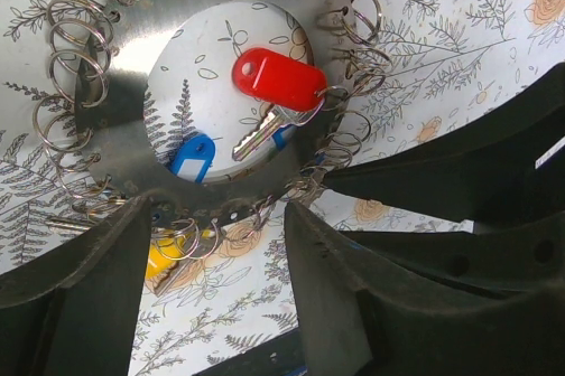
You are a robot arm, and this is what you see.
### Sweeping the red-headed key at (280, 75) away from the yellow-headed key at (164, 257) means moving it which way in the image, right or left?
1. left 2. right
2.

### Suppose the robot spins its wrist half a turn around the camera's viewing axis. Would the red-headed key at (280, 75) then appear right or left of the blue-headed key at (193, 157)?
1. left 2. right
1.

### If the image were displayed upside down on a monitor, which of the red-headed key at (280, 75) or the yellow-headed key at (164, 257) would a viewer see further up the screen?
1. the yellow-headed key 2. the red-headed key
1.

